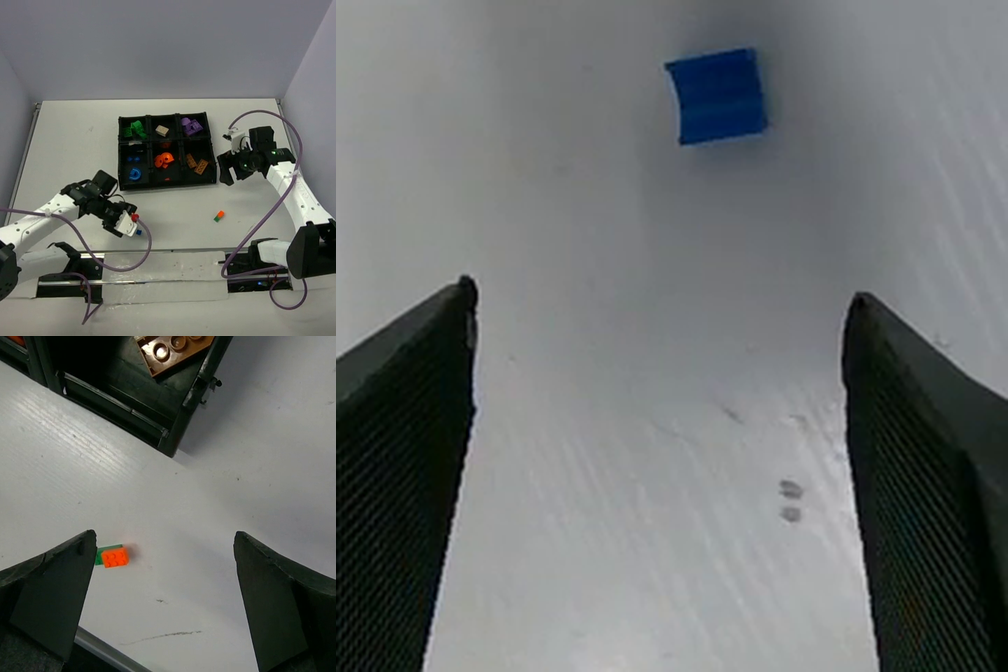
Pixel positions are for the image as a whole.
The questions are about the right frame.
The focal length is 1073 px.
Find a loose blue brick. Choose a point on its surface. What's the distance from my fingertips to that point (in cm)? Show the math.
Where the fingertips would meet: pixel (656, 314), depth ~ 14.9 cm
Loose blue brick: pixel (714, 97), depth ~ 20.2 cm
Ahead = object depth - fingertip depth = 20.2 - 14.9 = 5.3 cm
Right of the fingertips ~ 0.9 cm
Down from the fingertips ~ -3.5 cm
Total distance = sqrt(ahead**2 + right**2 + down**2) = sqrt(5.3**2 + 0.9**2 + (-3.5)**2) = 6.4 cm
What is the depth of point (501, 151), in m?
0.22
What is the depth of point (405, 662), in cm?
11.7
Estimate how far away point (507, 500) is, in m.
0.23
